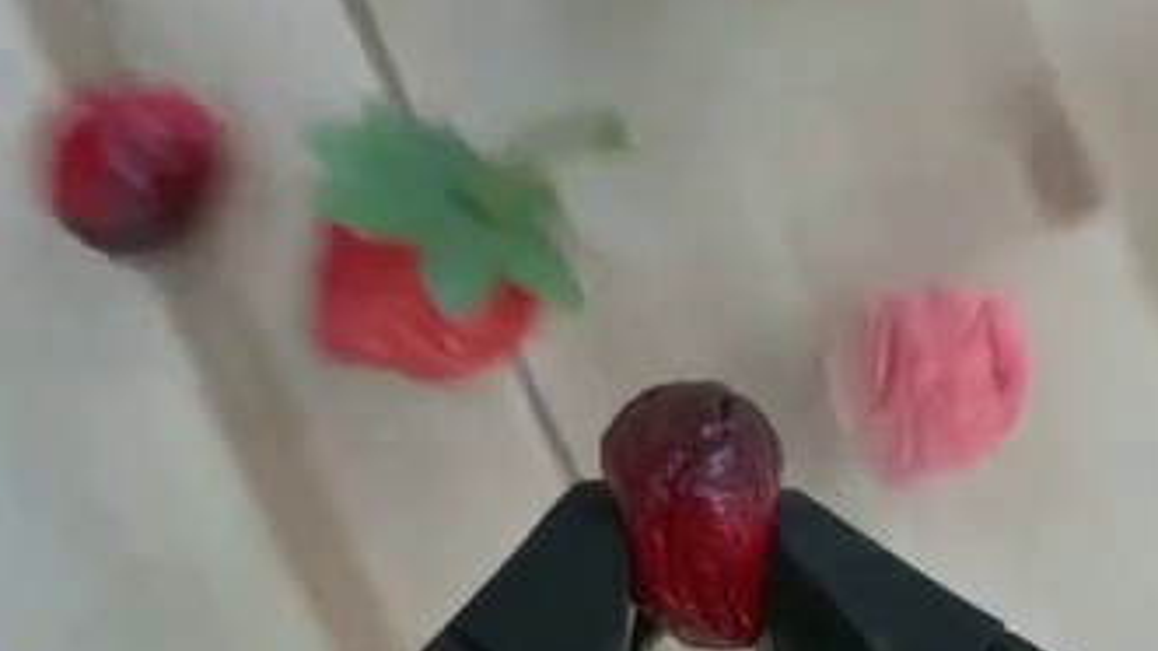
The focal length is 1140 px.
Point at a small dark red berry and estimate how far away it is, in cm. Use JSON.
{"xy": [690, 502], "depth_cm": 10.5}
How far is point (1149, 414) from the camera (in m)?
0.17
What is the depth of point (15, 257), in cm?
16.9
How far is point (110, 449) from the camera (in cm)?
17.2
